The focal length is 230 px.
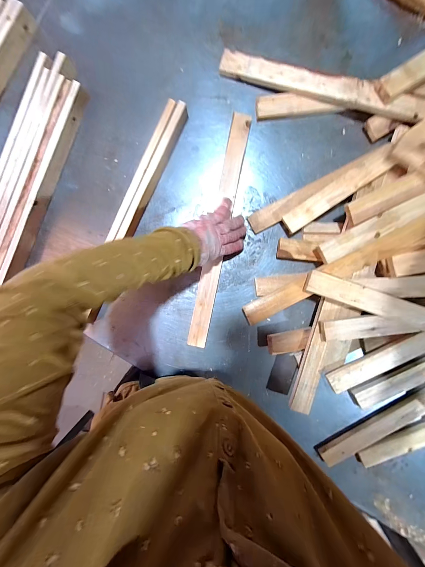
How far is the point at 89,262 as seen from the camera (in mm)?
265

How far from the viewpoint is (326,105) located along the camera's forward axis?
0.459m

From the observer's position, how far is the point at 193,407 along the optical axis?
0.244 metres

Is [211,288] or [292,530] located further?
[211,288]

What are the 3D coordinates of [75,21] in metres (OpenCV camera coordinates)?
(-0.285, -0.544, 0.483)

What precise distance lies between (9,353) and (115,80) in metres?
0.570

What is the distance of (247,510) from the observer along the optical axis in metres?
0.184

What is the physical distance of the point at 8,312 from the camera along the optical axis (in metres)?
0.200

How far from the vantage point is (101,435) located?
0.662ft

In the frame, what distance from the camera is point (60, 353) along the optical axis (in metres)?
0.207

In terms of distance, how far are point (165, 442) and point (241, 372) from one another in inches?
13.88

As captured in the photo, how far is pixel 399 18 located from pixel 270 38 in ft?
0.844

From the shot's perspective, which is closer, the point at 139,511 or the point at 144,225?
the point at 139,511

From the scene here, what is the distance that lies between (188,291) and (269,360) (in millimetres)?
238

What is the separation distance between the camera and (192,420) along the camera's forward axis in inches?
8.98

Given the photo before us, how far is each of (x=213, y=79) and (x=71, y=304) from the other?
1.745ft

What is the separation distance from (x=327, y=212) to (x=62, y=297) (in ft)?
1.598

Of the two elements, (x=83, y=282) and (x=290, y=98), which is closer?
(x=83, y=282)

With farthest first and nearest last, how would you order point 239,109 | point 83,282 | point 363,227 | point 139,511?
point 239,109 → point 363,227 → point 83,282 → point 139,511

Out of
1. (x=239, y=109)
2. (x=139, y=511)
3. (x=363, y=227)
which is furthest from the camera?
(x=239, y=109)

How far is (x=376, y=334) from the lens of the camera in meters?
0.443

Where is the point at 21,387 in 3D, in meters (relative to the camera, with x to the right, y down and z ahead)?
(-0.141, 0.076, 0.171)

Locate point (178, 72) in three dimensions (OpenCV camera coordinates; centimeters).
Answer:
(-7.1, -43.9, 48.5)
